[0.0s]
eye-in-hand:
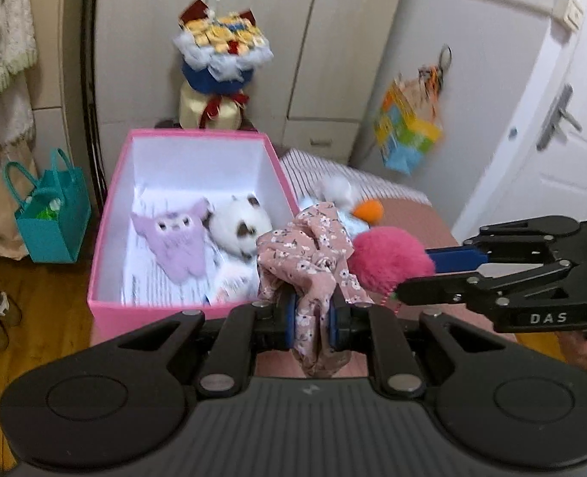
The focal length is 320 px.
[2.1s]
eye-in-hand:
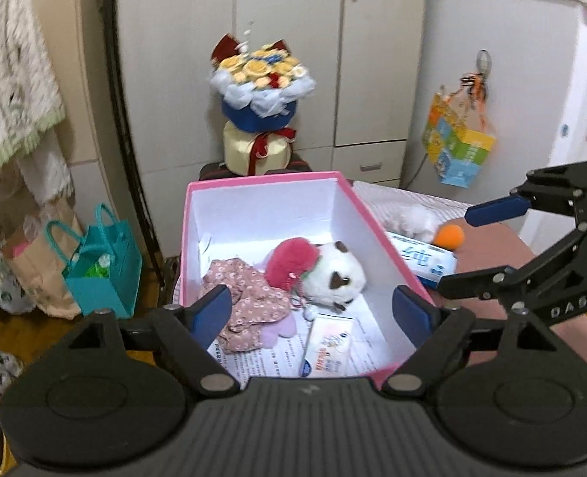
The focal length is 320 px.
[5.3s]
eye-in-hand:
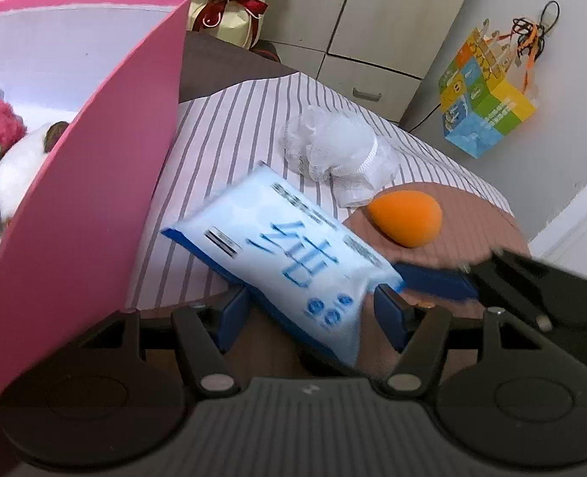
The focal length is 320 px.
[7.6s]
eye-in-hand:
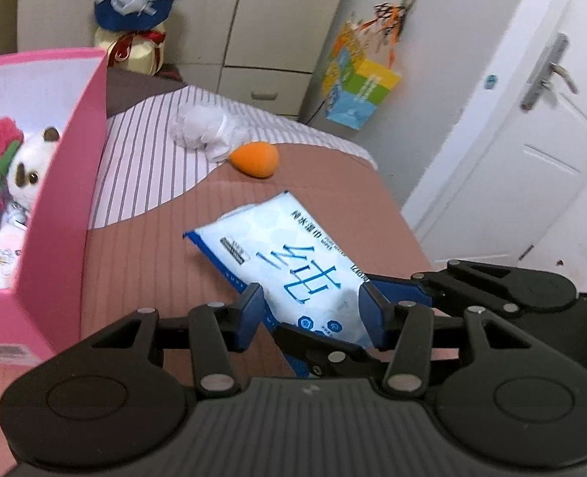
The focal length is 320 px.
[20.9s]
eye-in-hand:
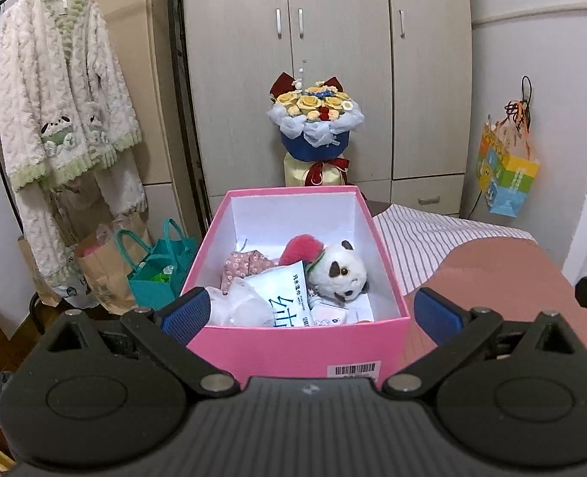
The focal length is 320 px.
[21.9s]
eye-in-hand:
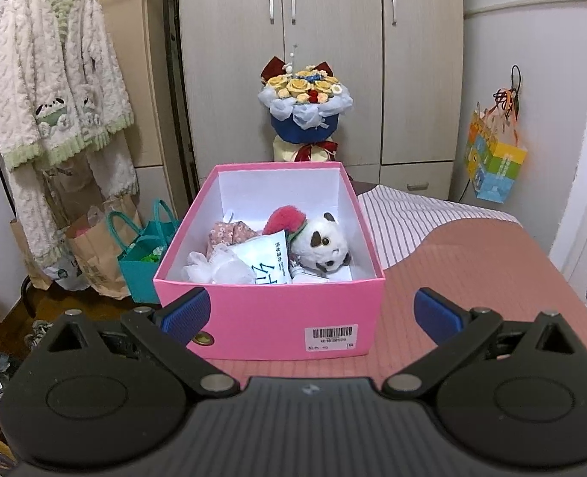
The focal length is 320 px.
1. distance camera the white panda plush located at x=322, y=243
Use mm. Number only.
391
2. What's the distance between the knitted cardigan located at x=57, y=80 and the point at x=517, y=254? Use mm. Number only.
1212
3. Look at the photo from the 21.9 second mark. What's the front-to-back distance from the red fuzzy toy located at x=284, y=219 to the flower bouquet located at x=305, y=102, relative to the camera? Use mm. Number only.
386
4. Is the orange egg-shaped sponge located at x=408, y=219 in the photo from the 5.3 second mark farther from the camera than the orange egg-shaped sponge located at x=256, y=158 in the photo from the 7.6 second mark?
No.
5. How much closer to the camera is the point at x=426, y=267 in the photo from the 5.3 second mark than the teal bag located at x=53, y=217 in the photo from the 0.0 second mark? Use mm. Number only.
615
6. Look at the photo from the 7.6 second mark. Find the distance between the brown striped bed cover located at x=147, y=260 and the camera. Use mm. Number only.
243
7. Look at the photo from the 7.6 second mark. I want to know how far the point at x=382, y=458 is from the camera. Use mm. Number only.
41
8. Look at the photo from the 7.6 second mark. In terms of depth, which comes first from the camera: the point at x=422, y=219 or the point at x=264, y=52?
point at x=422, y=219
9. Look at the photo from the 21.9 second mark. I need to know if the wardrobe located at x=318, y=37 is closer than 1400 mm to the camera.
Yes.
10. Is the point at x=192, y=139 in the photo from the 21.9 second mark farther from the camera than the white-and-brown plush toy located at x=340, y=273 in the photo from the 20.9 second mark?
Yes.
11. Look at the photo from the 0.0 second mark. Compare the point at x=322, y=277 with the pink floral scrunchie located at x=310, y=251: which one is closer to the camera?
point at x=322, y=277
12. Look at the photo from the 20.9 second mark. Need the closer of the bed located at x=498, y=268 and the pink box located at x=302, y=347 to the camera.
pink box
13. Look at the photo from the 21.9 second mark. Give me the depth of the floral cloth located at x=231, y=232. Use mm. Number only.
407
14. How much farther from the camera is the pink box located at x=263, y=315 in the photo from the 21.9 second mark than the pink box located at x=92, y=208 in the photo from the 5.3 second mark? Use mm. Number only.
185
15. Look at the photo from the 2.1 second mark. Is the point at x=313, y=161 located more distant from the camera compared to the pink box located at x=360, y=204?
Yes.
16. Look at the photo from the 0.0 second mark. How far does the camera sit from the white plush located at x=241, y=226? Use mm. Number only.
366
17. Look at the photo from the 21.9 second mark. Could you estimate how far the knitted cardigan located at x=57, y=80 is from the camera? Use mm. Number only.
670
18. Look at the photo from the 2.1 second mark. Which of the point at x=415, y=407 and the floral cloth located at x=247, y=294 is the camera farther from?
floral cloth located at x=247, y=294
